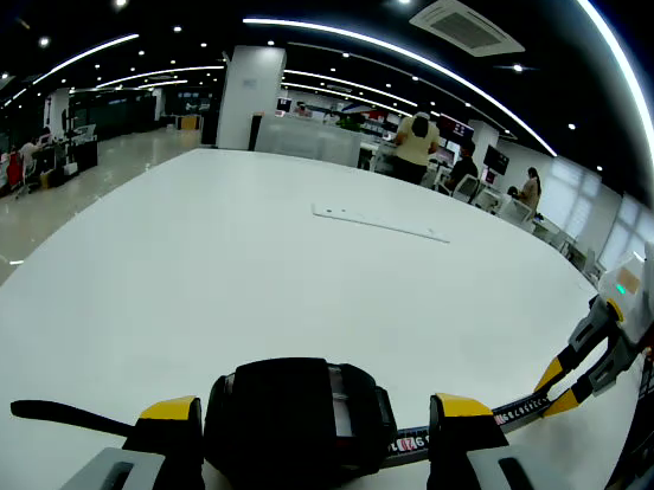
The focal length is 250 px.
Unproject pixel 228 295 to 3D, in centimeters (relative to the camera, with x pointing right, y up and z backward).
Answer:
(-9.4, -4.6, -22.1)

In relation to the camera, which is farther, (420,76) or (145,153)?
(420,76)

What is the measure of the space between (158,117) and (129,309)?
263.68 inches

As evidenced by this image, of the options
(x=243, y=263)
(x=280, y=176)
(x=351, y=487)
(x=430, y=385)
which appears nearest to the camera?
(x=351, y=487)

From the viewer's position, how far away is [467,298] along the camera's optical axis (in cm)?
31.1

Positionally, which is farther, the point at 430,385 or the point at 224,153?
the point at 224,153

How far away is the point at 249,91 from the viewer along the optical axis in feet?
15.188

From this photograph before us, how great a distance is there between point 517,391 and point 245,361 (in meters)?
0.271

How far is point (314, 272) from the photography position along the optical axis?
285 millimetres

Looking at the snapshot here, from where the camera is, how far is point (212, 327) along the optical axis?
184 mm

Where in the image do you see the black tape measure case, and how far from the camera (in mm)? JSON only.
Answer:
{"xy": [295, 431], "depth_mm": 64}

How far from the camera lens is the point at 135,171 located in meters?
2.625

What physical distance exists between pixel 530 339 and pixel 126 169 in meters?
4.143

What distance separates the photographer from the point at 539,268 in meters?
0.581

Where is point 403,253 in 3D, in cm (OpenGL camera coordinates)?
(12.1, -1.2, -38.6)

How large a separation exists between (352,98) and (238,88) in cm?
287.9

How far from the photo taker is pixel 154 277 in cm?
21.5

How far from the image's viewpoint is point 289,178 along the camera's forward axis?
2.074 feet
